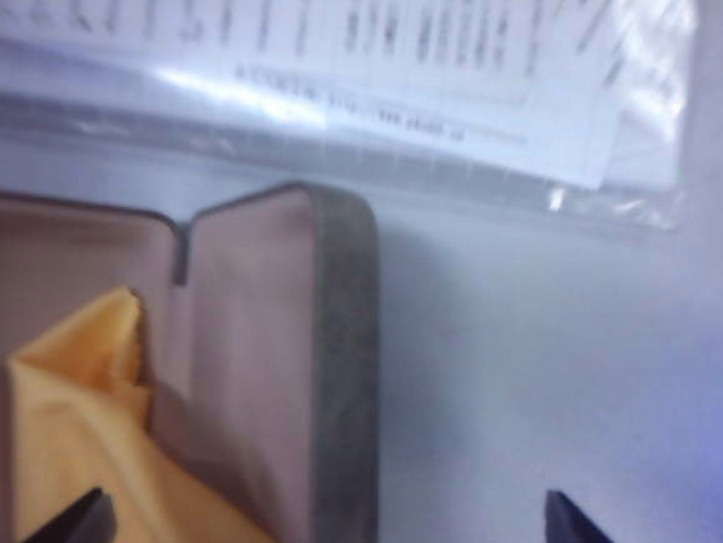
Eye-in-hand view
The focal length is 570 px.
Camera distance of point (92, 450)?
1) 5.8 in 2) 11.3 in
1
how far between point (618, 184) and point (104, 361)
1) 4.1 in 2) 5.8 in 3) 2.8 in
2
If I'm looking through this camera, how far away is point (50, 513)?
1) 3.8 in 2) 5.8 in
2
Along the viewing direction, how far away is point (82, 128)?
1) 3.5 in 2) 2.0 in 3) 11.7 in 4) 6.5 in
4
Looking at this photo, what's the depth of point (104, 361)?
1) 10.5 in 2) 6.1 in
2
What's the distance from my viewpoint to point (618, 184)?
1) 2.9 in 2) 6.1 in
2
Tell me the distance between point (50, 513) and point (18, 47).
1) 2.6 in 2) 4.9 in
2
